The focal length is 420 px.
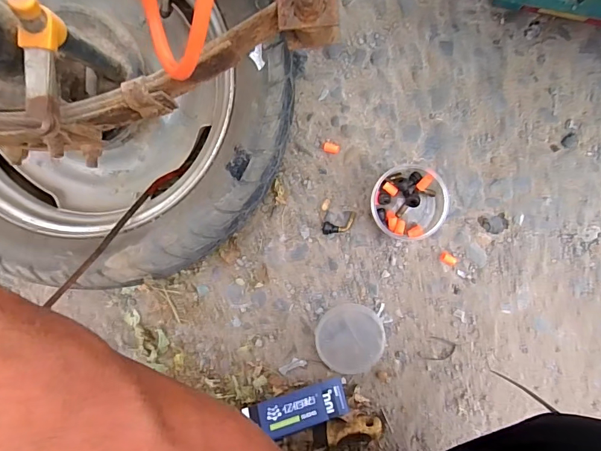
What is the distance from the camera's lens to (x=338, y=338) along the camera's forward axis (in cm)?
51.0

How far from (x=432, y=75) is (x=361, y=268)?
0.806 ft

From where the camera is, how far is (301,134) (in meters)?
0.509

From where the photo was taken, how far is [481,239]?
476mm

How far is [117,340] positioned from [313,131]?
0.349 metres

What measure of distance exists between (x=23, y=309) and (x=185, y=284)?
1.258 ft

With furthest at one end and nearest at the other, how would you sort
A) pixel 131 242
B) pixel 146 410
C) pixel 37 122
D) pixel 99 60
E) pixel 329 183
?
pixel 329 183 > pixel 131 242 > pixel 99 60 > pixel 37 122 > pixel 146 410

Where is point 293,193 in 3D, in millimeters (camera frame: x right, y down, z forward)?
(-8, -38, 507)

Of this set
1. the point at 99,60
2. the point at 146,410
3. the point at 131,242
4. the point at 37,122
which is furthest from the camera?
the point at 131,242

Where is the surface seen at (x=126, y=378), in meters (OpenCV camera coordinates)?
(-0.068, 0.061, 0.171)

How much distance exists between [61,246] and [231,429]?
1.093ft

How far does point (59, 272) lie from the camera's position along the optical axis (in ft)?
1.474

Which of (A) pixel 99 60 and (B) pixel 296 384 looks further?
(B) pixel 296 384

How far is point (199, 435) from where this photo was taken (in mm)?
188

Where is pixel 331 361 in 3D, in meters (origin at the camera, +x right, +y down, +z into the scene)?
(0.039, 0.169, 0.514)

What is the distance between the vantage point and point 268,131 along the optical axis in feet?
1.386

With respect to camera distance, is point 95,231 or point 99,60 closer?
point 99,60

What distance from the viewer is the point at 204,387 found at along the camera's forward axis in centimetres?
51.7

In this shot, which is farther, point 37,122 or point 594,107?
point 594,107

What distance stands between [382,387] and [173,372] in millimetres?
254

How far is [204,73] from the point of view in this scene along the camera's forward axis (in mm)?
367

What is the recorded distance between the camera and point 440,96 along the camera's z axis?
1.570 feet

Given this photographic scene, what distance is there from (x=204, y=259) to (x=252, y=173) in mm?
146
